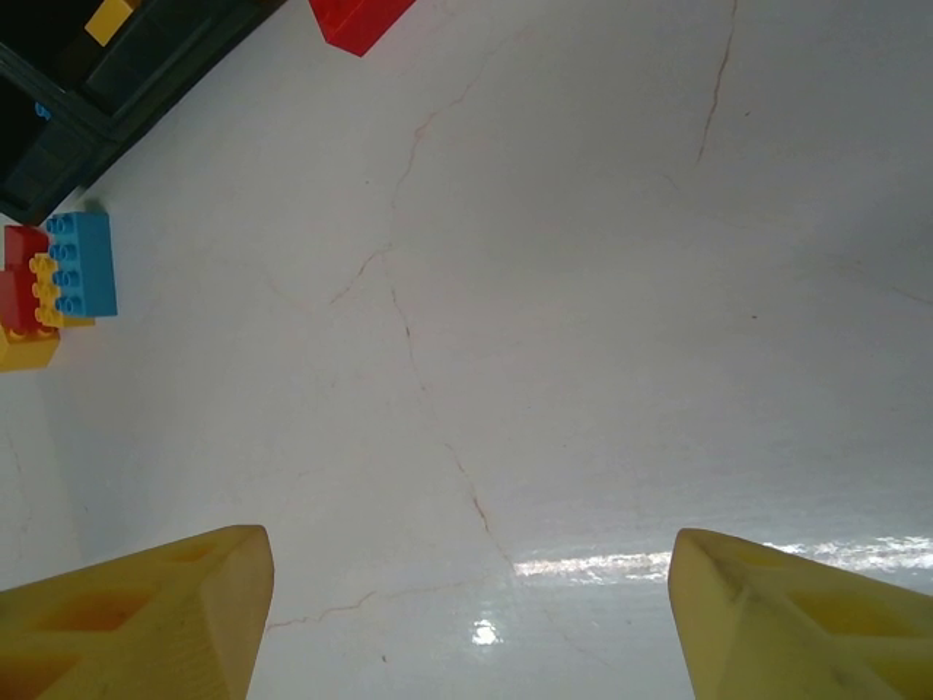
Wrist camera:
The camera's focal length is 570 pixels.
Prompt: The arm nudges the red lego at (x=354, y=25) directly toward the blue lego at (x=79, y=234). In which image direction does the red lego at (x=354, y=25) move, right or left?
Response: left

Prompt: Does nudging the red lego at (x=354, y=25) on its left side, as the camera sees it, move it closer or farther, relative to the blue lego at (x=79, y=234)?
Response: farther

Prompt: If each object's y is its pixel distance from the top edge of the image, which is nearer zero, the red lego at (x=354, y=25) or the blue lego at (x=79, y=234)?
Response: the red lego

